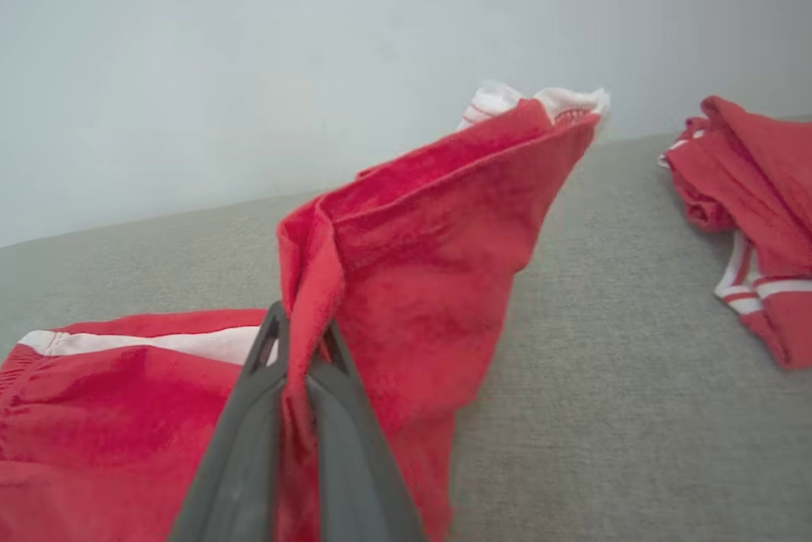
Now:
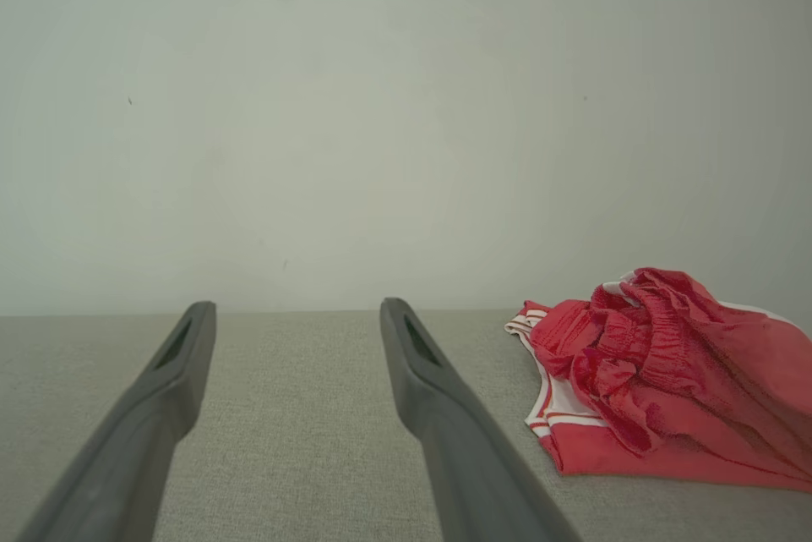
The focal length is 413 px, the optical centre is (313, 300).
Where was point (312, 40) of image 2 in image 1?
out of view
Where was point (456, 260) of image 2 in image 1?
[570, 81]
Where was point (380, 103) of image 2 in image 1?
out of view
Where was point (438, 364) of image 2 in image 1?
on the gripper
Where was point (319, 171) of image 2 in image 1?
out of view
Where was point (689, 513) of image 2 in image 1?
out of view
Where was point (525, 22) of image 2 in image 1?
out of view
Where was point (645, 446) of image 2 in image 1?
out of view
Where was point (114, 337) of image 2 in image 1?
[161, 242]
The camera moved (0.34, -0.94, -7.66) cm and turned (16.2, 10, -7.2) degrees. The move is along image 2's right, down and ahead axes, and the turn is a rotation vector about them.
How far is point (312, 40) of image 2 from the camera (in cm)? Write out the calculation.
Match in image 1: out of view, so can't triangulate
Depth by eye ≈ 49.8 cm
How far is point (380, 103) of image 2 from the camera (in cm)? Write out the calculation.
Match in image 1: out of view, so can't triangulate
Depth by eye ≈ 51.6 cm
